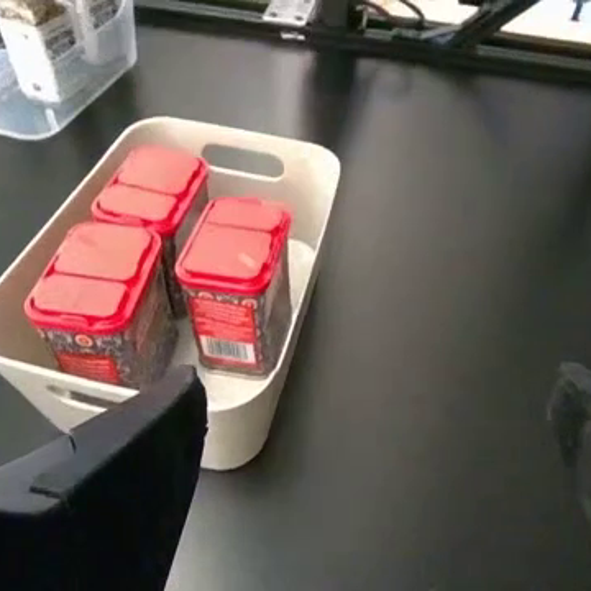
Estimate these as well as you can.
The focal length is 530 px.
**What is the lateral distance, with direction, from the gripper tips to the white tray near (69,399), in centimetres? A rough figure will do. Spell it out.**
thirteen centimetres left

**Does the TCP fall short of the white tray near (69,399) after 18 centimetres along its heading? (Y/N)**
N

**Left or right: where is the red blocky spice tin near (153,196) relative to the jaws?**
left

**Relative to my fingertips, how far to the side is the red blocky spice container near (233,278), in centimetres? A rough figure will do. Spell it out.**
six centimetres left

**How far from the camera would you say the red blocky spice tin near (153,196) is, in centimetres? A rough figure will do. Spell it out.**
twenty-nine centimetres

